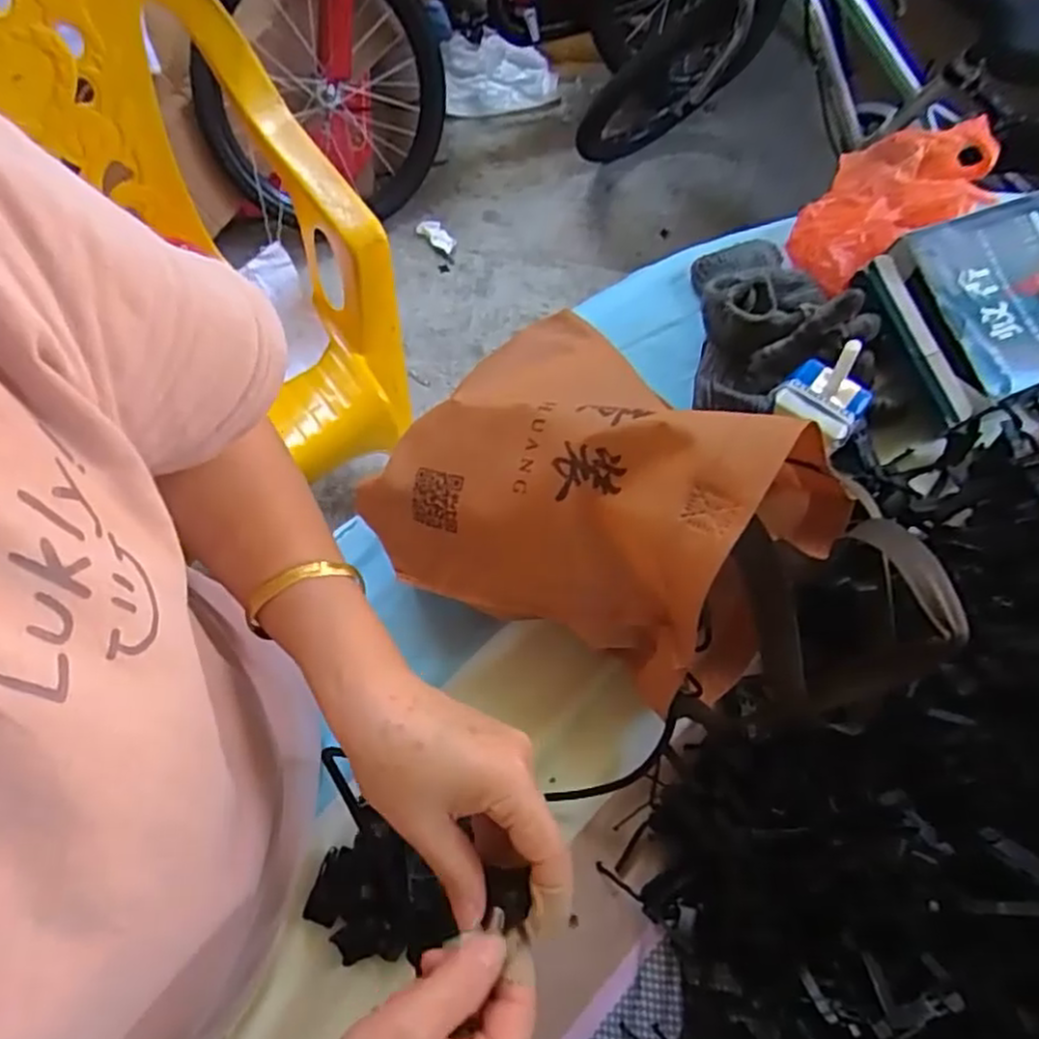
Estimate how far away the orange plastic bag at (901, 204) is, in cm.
58.1
